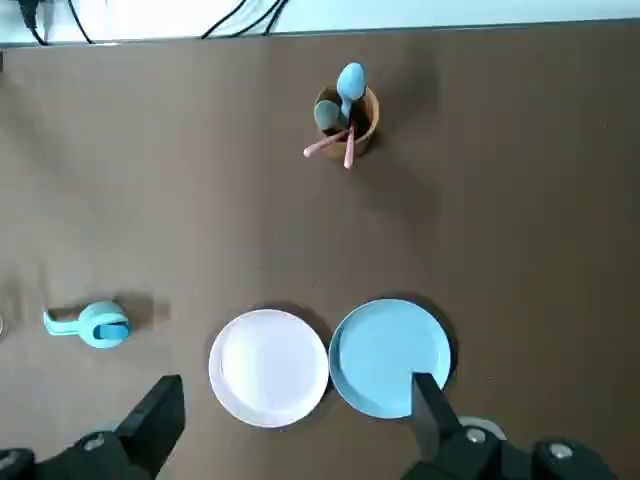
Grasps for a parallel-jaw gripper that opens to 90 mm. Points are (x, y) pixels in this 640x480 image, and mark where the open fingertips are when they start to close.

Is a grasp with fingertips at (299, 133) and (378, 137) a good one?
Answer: No

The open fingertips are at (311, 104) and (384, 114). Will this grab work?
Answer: Yes

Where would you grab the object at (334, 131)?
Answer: [[312, 104], [382, 120]]

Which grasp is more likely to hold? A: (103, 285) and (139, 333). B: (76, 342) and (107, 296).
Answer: B

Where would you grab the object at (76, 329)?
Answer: [[89, 350], [101, 293]]

